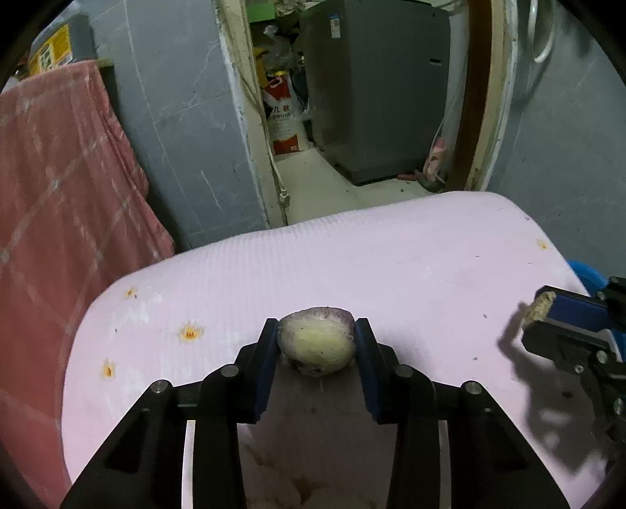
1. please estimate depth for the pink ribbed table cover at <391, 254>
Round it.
0.15 m
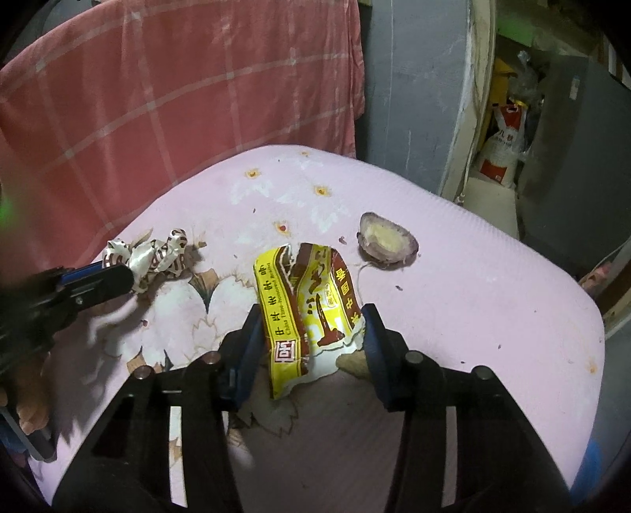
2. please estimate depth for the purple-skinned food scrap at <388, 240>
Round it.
0.15 m
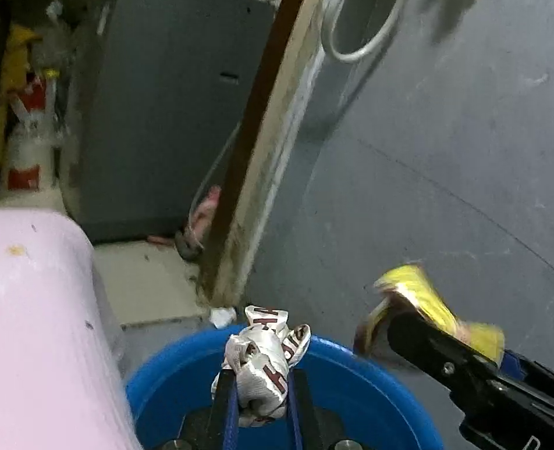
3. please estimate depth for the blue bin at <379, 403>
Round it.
0.31 m
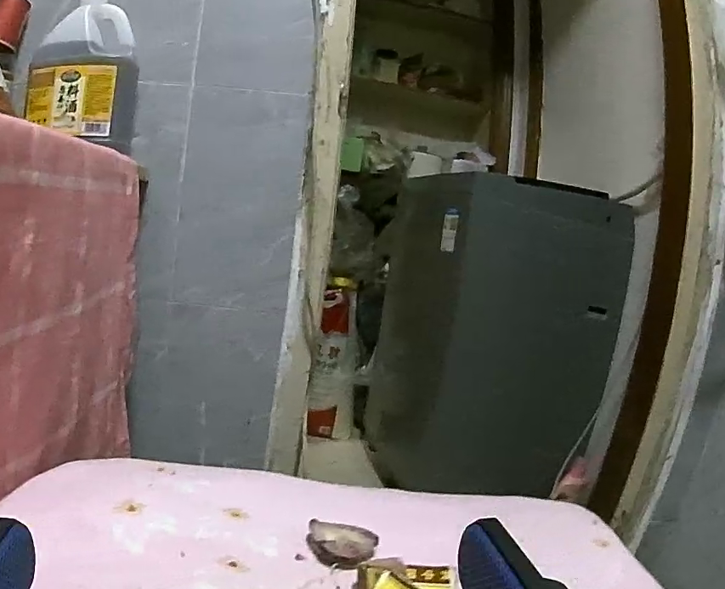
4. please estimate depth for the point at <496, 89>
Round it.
1.96 m
